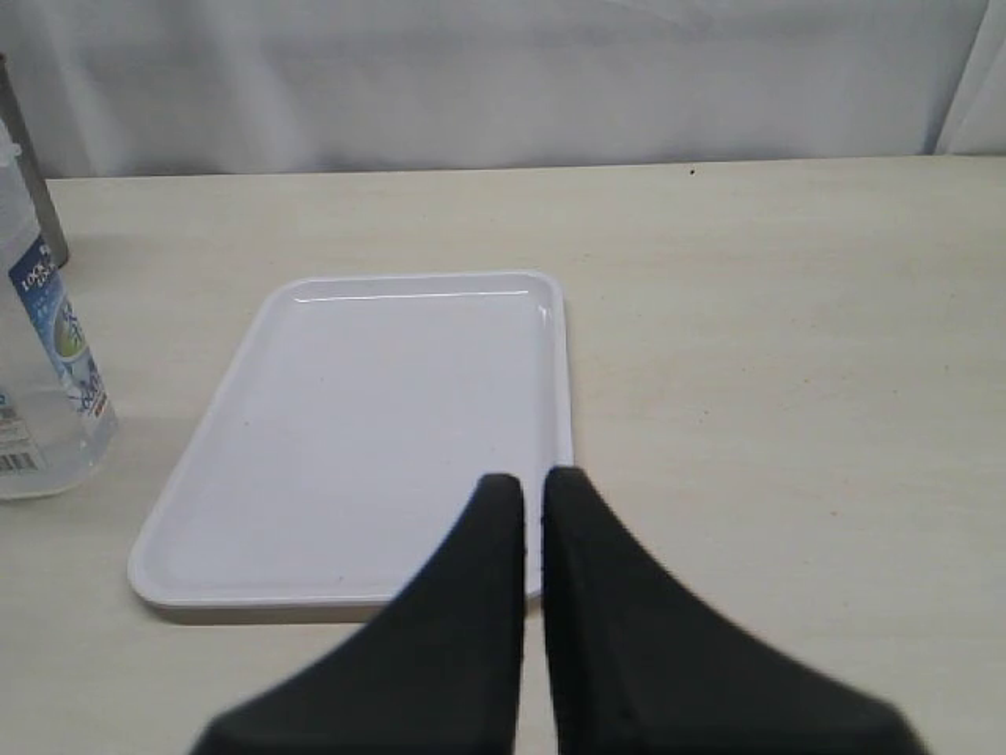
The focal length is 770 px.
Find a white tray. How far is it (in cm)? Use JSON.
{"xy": [371, 394], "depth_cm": 43.4}
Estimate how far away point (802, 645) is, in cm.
30.1
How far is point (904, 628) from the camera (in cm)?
30.6
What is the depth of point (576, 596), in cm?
8.0
